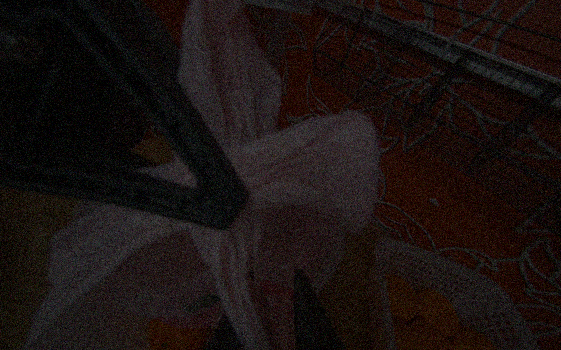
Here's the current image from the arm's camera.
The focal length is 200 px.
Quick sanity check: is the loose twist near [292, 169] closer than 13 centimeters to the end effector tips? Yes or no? Yes
